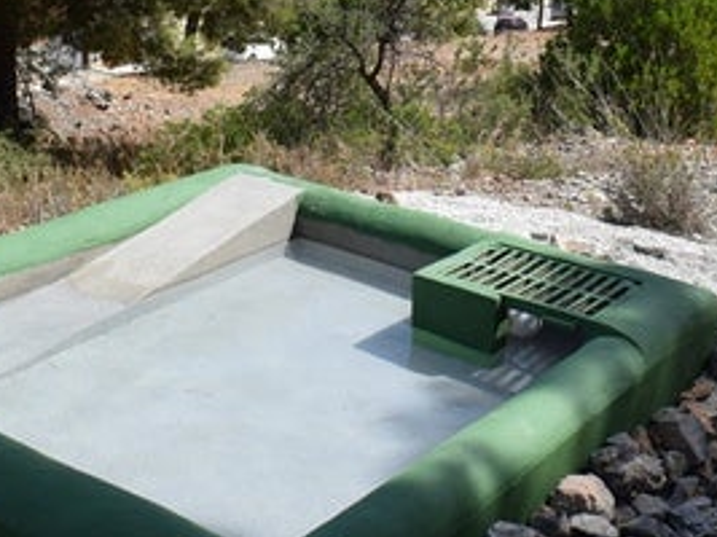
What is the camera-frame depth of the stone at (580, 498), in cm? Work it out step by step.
Edge pixels: (552, 497), (614, 497)
Actual span across the line of sight ≈ 15.6 cm
Span in pixels = 614 - 552 = 62 px
Focal length ≈ 1160 px
Depth = focal length × actual span / span in pixels = 1160 × 15.6 / 62 = 291.9 cm
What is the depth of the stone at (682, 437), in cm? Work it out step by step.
Edge pixels: (650, 422), (708, 458)
Actual span across the line of sight ≈ 19.7 cm
Span in pixels = √((708 - 650)² + (458 - 422)²) = 68 px
Depth = focal length × actual span / span in pixels = 1160 × 19.7 / 68 = 336.1 cm
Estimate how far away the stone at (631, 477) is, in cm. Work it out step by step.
Edge pixels: (602, 476), (667, 476)
Actual span across the line of sight ≈ 17.3 cm
Span in pixels = 667 - 602 = 65 px
Depth = focal length × actual span / span in pixels = 1160 × 17.3 / 65 = 308.7 cm
